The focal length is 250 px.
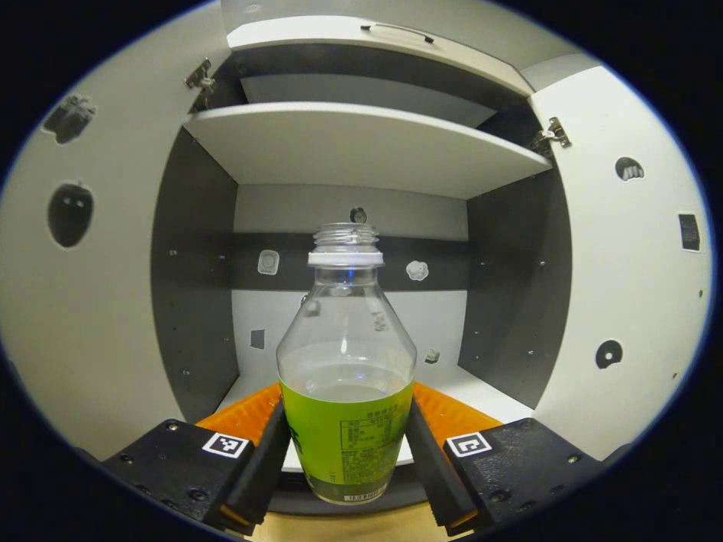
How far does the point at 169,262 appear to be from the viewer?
7.69 inches

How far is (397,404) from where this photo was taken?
0.295ft

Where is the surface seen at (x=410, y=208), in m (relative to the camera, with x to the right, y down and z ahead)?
(0.099, -0.144, 0.470)

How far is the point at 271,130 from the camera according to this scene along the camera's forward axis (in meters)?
0.227

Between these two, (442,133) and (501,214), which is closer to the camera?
(442,133)

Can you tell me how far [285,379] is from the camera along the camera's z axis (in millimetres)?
92

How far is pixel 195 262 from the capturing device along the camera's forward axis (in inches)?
10.12

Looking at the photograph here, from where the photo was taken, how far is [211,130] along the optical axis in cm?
19.9

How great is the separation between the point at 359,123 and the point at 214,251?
28.1 cm

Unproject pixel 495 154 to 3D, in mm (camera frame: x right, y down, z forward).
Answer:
(187, -181, 263)

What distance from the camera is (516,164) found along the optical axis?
27.7 cm

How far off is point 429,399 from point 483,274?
0.402 m

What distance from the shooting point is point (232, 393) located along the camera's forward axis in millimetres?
328

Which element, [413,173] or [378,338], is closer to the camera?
[378,338]

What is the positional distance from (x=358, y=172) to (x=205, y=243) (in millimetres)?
269

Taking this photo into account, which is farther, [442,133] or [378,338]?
[442,133]

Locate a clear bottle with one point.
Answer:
(346,376)

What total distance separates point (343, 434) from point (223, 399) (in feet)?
1.135
